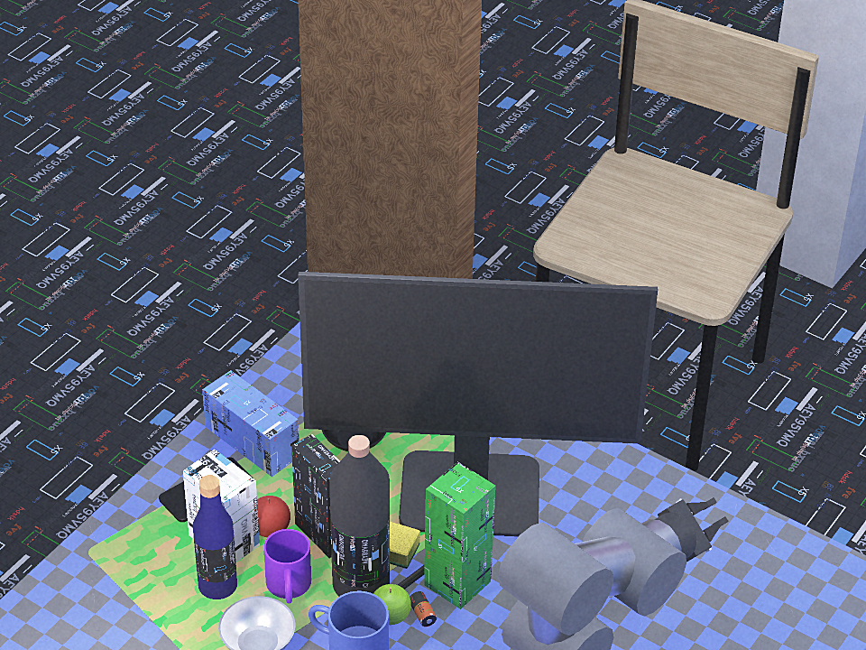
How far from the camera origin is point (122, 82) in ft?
18.845

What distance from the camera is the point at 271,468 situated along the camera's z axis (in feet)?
11.606

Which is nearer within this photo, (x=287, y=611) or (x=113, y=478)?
(x=287, y=611)

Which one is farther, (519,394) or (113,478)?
(113,478)

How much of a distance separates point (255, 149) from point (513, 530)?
2.296 metres

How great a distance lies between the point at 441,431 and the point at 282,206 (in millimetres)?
2055

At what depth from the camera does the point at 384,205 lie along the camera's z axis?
4.756m

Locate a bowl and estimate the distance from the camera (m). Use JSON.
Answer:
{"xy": [257, 625], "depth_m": 3.326}

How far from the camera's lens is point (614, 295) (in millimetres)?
3212

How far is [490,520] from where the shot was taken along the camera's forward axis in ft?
10.803

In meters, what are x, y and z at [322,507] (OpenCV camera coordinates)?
(-0.168, 0.278, 3.364)

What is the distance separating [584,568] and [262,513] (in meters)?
0.642

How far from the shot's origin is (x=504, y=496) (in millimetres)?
3513

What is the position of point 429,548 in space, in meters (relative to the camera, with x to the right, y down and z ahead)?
(-0.005, 0.336, 3.324)

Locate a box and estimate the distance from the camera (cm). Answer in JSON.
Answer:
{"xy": [250, 422], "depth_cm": 351.6}

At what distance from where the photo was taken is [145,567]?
341.1 cm

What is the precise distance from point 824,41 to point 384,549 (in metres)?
1.988

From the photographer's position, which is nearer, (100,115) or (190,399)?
(190,399)

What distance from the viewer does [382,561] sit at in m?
3.318
